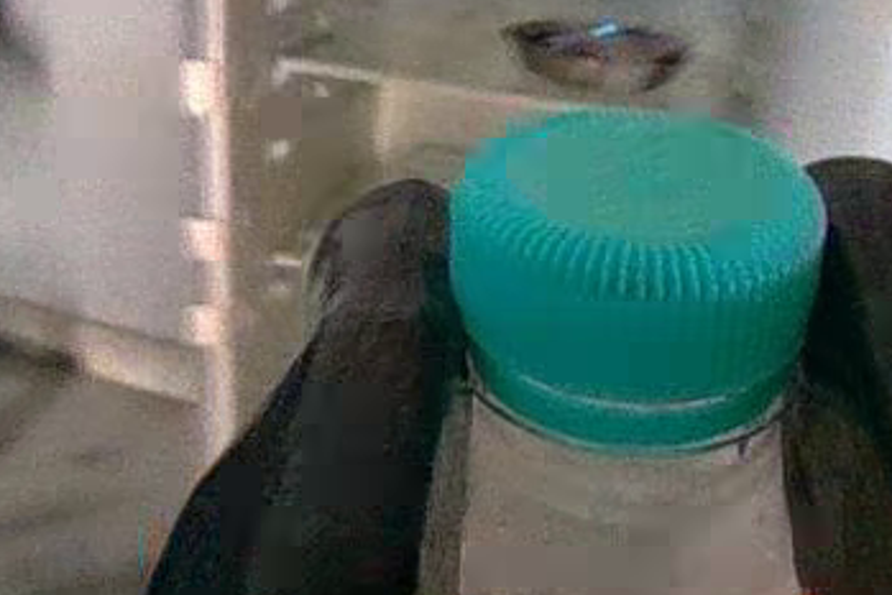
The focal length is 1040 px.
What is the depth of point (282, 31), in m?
0.753
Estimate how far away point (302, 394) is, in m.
0.069
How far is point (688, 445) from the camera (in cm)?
7.9
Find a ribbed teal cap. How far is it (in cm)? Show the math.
Location: (635, 251)
Endpoints: (453, 279), (816, 279)
Size in pixels = 816 - 453 = 363 px
Real size ≈ 2.7 cm
Depth = focal length · real size / size in pixels = 1040 · 2.7 / 363 = 7.7 cm
